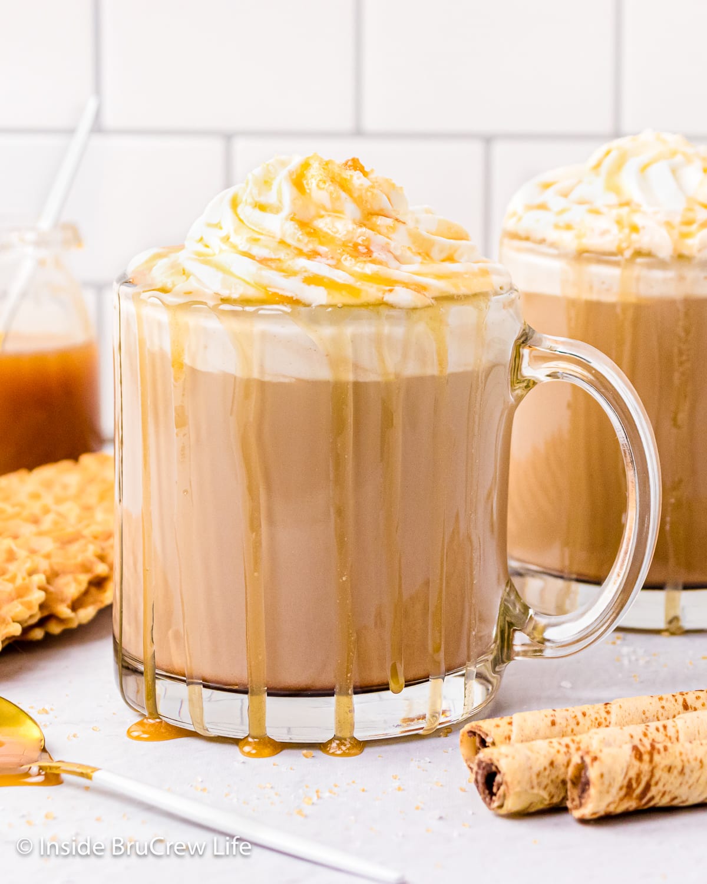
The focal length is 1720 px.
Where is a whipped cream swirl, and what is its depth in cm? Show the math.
Position in the image: (320, 244)
Edge pixels: (137, 257), (505, 273)
Span in the image = sqrt((505 - 137)**2 + (273 - 257)**2) = 368 px
Physical span ~ 7.7 cm
Depth = focal length * physical span / span in the image = 1720 * 7.7 / 368 = 36.0 cm
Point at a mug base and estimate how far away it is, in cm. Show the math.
Position in the image: (314, 706)
Edge pixels: (125, 701), (489, 701)
Span in the image = 489 - 125 = 364 px
Physical span ~ 7.7 cm
Depth = focal length * physical span / span in the image = 1720 * 7.7 / 364 = 36.4 cm
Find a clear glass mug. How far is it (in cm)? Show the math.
Position in the image: (339, 513)
Edge pixels: (118, 557), (653, 447)
Span in the image = sqrt((653 - 118)**2 + (557 - 447)**2) = 546 px
Physical span ~ 11.4 cm
Depth = focal length * physical span / span in the image = 1720 * 11.4 / 546 = 35.9 cm
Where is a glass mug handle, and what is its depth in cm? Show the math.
Position in the image: (639, 492)
Edge pixels: (594, 641), (599, 352)
Span in the image = sqrt((599 - 594)**2 + (641 - 352)**2) = 289 px
Physical span ~ 6.3 cm
Depth = focal length * physical span / span in the image = 1720 * 6.3 / 289 = 37.5 cm
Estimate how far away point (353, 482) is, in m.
0.352
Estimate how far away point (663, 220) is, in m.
0.410
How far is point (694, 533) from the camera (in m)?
0.425
